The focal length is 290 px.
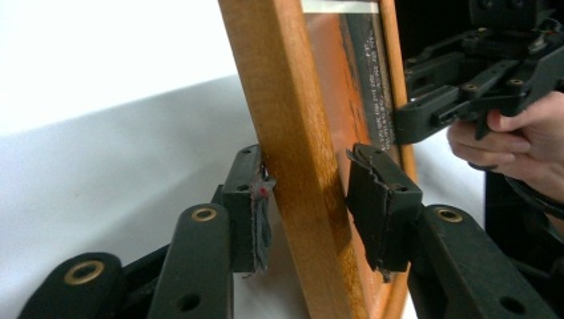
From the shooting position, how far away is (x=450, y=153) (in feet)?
1.224

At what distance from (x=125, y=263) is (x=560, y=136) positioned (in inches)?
11.47

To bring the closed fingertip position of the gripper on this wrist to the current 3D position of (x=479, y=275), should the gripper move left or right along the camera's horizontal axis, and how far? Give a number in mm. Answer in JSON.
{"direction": "right", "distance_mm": 28}

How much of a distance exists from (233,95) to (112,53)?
8.3 cm

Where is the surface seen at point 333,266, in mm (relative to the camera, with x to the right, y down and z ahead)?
(17, 37, 99)

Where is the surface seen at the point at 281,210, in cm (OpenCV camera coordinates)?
(0.0, 1.7, 9.9)

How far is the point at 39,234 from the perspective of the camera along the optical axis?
11.0cm

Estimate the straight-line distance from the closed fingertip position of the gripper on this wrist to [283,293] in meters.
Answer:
0.075

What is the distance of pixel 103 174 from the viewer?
136 millimetres

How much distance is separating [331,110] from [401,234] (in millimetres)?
55

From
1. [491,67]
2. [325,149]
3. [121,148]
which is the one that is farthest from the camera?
[491,67]

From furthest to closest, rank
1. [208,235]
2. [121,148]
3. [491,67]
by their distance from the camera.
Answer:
[491,67]
[121,148]
[208,235]

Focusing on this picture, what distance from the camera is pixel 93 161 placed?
13.7 centimetres

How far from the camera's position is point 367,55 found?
0.546ft

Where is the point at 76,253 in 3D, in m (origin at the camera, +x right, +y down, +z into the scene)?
(-0.081, 0.037, 0.112)

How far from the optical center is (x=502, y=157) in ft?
0.763

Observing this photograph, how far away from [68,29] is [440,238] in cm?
22.5

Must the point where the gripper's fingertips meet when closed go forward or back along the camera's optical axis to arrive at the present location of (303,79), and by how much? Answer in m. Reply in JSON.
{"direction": "back", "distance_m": 0.027}

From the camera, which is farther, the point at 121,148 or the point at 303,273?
the point at 121,148

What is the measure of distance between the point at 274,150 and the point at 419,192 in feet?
0.144

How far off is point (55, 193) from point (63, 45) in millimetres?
100

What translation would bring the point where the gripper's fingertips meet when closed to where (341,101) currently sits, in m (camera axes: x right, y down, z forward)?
(0.016, -0.028, 0.017)

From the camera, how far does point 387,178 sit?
82 millimetres

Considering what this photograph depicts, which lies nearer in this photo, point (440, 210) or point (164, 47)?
point (440, 210)

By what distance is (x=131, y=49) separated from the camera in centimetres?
19.5

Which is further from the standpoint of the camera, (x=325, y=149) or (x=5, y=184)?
(x=5, y=184)

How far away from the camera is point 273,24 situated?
80mm
